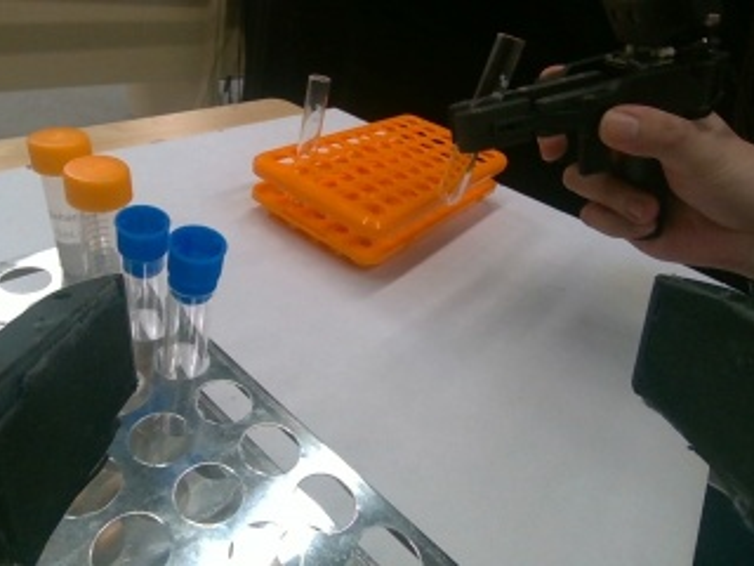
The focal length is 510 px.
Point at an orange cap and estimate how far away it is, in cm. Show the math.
Position in the image: (57, 145)
Edges: (32, 157), (89, 142)
Span in pixels = √((89 - 32)² + (157 - 142)²) = 59 px
Physical span ≈ 1.9 cm
Distance = focal length × physical span / span in pixels = 510 × 1.9 / 59 = 16.4 cm
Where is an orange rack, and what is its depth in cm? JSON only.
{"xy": [352, 194], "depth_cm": 37.7}
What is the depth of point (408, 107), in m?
1.299
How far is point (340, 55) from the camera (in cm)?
140.2
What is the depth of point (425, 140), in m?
0.497
